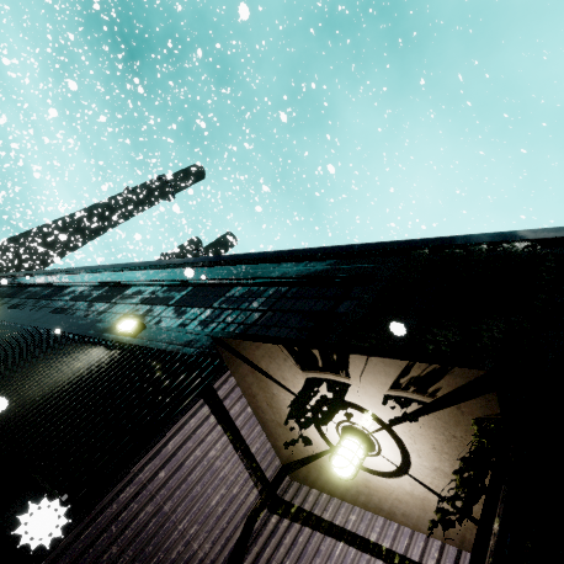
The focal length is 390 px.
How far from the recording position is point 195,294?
7.93 m

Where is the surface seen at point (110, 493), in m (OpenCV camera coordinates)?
(-1.56, 1.93, 3.77)

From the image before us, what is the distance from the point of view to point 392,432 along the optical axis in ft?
11.7

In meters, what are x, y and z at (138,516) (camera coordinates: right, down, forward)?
(-1.37, 2.26, 3.97)

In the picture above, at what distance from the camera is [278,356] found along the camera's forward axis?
398cm

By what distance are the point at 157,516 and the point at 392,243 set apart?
4.43 m

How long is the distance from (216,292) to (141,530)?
4241 mm

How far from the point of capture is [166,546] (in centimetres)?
419

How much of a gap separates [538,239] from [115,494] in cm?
518

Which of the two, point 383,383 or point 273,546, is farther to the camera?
point 273,546

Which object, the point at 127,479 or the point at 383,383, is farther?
the point at 127,479

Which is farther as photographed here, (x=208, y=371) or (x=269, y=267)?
(x=269, y=267)

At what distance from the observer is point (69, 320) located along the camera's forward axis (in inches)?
358

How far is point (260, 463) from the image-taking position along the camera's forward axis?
5150mm

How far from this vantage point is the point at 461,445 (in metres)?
3.12

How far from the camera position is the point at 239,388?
490 cm

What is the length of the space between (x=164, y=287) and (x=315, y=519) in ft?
19.4

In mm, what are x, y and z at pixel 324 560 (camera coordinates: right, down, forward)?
(479, 3089, 4445)

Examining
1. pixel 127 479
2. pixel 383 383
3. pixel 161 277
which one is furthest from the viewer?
pixel 161 277

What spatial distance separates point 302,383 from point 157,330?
3.52 m

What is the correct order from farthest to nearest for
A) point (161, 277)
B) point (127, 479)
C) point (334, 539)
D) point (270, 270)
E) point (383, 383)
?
point (161, 277) > point (270, 270) > point (334, 539) > point (127, 479) > point (383, 383)

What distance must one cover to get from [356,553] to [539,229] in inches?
167

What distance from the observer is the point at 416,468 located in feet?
12.0
